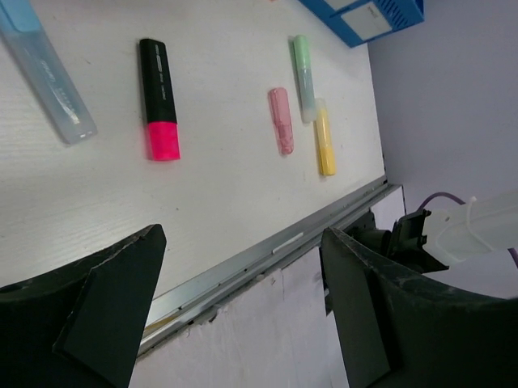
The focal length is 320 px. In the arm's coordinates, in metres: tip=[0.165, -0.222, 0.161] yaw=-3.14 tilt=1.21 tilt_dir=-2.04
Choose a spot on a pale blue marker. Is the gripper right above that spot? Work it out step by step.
Pale blue marker: pixel (48, 73)
Where the gripper would land: (101, 230)
Offset right in the picture ~ -0.047 m
Offset up in the picture ~ 0.105 m
Picture right, in the arm's axes = (cos(yaw), sin(yaw)) = (cos(-3.14), sin(-3.14)) = (-1.000, -0.002)
Picture up, in the arm's axes = (-sin(yaw), cos(yaw)) = (0.002, -1.000)
Move = offset right * picture right + offset up * picture up = -0.047 * (-1.000, -0.002) + 0.105 * (0.002, -1.000) = (0.047, -0.105) m
Goal = tip + move = (0.165, -0.222) + (0.047, -0.105) = (0.212, -0.327) m
Length of the move = sqrt(0.047**2 + (-0.105)**2) = 0.115 m
Lined up (within 0.02 m)? 0.115 >= 0.02, so no
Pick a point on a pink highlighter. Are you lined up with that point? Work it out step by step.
Pink highlighter: pixel (160, 97)
Where the gripper would land: (101, 230)
Offset right in the picture ~ 0.035 m
Offset up in the picture ~ 0.113 m
Picture right, in the arm's axes = (cos(yaw), sin(yaw)) = (cos(-3.14), sin(-3.14)) = (-1.000, -0.002)
Picture up, in the arm's axes = (-sin(yaw), cos(yaw)) = (0.002, -1.000)
Move = offset right * picture right + offset up * picture up = 0.035 * (-1.000, -0.002) + 0.113 * (0.002, -1.000) = (-0.035, -0.113) m
Goal = tip + move = (0.165, -0.222) + (-0.035, -0.113) = (0.130, -0.335) m
Length of the move = sqrt((-0.035)**2 + (-0.113)**2) = 0.118 m
Lined up (within 0.02 m)? 0.118 >= 0.02, so no
